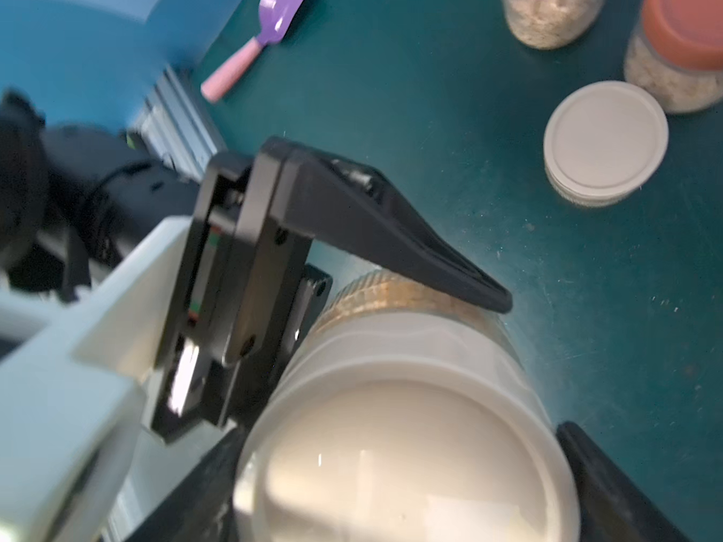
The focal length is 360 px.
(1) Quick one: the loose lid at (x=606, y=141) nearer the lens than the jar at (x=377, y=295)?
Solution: no
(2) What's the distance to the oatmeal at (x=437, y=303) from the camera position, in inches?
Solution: 4.3 inches
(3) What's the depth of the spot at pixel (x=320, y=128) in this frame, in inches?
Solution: 18.0 inches
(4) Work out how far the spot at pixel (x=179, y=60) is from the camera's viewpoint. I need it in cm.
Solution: 59.9 centimetres
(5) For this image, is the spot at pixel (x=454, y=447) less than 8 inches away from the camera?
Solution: yes
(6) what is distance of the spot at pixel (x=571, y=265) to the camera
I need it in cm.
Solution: 32.1 centimetres
